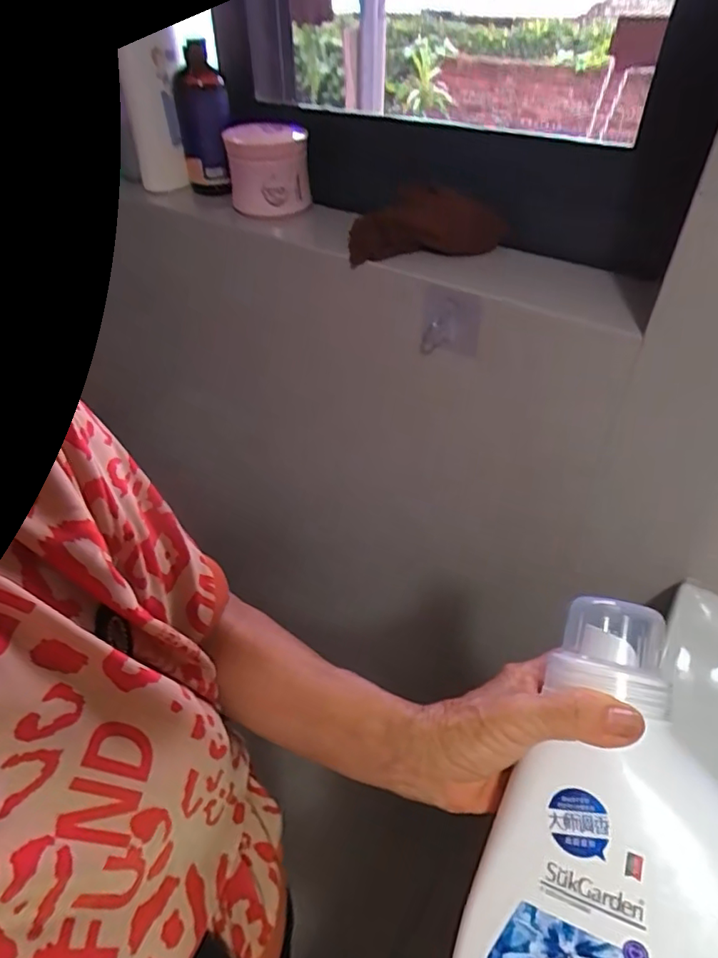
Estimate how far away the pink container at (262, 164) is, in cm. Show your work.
Edges: (267, 122), (267, 219)
Physical span ≈ 12.0 cm
Apparent span = 219 - 122 = 97 px
Focal length ≈ 560 px
Depth = focal length × physical span / apparent span = 560 × 12.0 / 97 = 69.3 cm
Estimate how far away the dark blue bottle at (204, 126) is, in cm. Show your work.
Edges: (190, 38), (217, 194)
Physical span ≈ 20.4 cm
Apparent span = √((217 - 190)² + (194 - 38)²) = 158 px
Depth = focal length × physical span / apparent span = 560 × 20.4 / 158 = 72.3 cm
